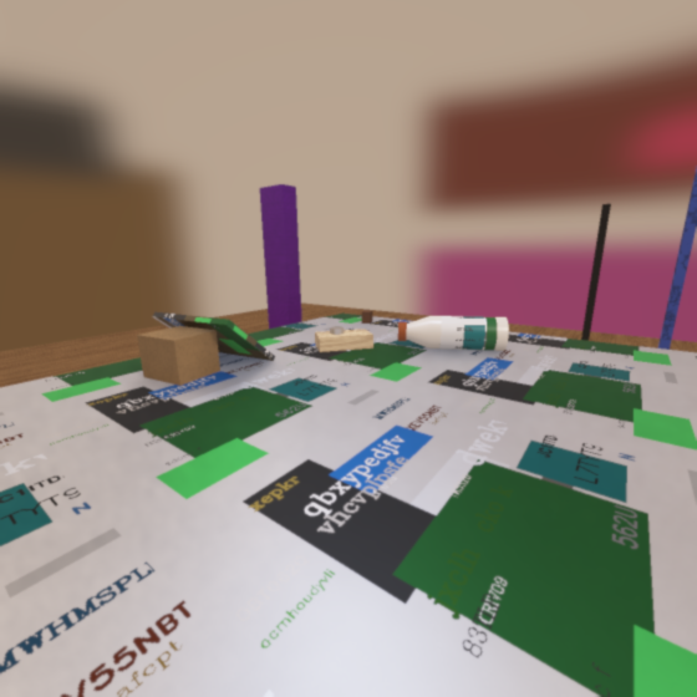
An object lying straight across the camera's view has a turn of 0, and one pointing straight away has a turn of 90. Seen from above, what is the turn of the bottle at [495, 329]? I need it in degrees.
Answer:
About 10 deg
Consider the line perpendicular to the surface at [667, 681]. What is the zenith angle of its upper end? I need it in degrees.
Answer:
About 0 deg
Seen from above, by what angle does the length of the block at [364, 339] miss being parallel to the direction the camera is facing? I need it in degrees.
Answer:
About 76 deg
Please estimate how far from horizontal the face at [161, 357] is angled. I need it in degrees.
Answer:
About 90 deg
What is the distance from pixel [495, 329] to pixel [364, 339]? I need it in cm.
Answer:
About 19.4 centimeters
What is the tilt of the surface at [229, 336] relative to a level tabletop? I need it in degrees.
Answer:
About 39 deg
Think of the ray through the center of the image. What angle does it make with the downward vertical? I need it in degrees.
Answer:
About 75 deg
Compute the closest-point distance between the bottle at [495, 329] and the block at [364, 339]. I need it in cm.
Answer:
About 3.8 centimeters
